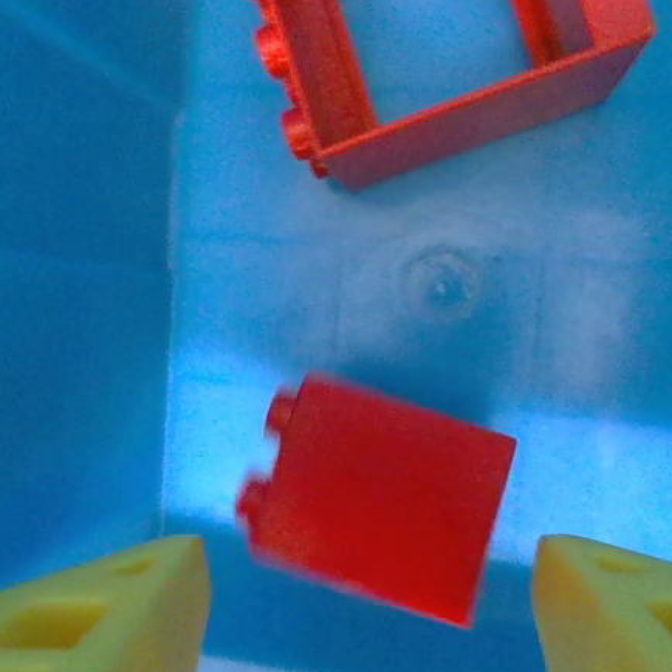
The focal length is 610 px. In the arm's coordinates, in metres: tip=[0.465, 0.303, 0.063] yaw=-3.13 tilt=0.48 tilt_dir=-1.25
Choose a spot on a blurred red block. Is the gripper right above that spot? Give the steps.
Blurred red block: pixel (381, 496)
Going straight down, the gripper lands at: (382, 535)
Offset right in the image ≈ 0.000 m
Offset up in the image ≈ 0.007 m
Image right, in the arm's axes = (cos(yaw), sin(yaw)) = (cos(-3.13), sin(-3.13)) = (-1.000, -0.012)
Image up, in the arm's axes = (-sin(yaw), cos(yaw)) = (0.012, -1.000)
Move = offset right × image right + offset up × image up = 0.000 × (-1.000, -0.012) + 0.007 × (0.012, -1.000) = (0.000, -0.007) m
New position = tip + move = (0.465, 0.303) + (0.000, -0.007) = (0.465, 0.296) m
Length of the move = √(0.000² + (-0.007)²) = 0.007 m
Lined up (within 0.02 m)? 0.007 < 0.02, so yes
